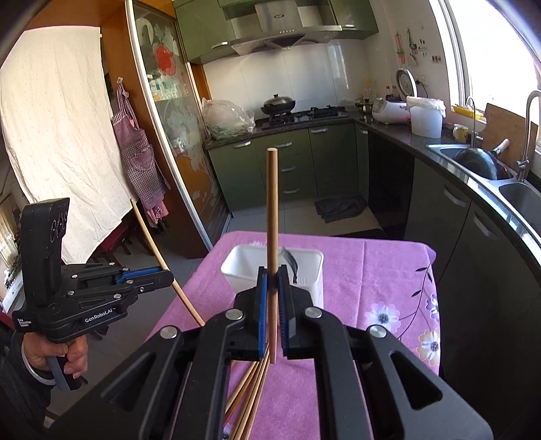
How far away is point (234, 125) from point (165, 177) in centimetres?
73.0

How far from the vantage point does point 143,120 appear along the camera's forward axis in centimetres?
100.9

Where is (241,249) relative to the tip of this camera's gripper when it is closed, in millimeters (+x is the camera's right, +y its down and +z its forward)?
(-45, 6, 205)

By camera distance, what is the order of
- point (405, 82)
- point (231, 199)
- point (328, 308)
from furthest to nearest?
point (231, 199) > point (405, 82) > point (328, 308)

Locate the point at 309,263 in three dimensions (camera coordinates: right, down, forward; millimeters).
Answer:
(58, 57, 292)

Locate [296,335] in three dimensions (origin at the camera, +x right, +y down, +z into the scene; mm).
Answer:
(11, 43, 72)

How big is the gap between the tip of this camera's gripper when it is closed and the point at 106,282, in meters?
0.176

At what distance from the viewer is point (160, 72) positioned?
101.7cm

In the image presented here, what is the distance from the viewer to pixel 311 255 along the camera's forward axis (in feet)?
0.950

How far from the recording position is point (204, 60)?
148.9cm

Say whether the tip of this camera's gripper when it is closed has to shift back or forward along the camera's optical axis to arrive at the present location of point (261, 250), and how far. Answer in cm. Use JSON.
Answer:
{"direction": "forward", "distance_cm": 19.3}

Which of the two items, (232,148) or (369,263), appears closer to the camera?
(369,263)

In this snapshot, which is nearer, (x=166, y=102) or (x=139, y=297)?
(x=166, y=102)

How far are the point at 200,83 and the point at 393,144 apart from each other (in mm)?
1784

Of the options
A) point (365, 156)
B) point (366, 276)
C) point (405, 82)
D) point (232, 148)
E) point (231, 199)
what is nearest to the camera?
point (366, 276)

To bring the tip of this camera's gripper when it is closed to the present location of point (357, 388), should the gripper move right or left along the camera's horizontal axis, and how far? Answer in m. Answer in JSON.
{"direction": "right", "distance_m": 0.024}

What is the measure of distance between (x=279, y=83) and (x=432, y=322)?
219.8 cm

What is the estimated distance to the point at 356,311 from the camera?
0.345 metres

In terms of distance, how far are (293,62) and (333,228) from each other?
1678 mm

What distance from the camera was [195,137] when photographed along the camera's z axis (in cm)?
154.4

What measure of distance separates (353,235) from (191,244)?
50.71 inches

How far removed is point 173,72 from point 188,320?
5.518 ft

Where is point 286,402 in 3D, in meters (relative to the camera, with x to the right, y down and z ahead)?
(0.028, 0.282, 0.237)

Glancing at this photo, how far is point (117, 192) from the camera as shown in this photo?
1016 mm

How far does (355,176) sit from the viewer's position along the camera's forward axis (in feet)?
5.787

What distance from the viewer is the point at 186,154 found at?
137.9 centimetres
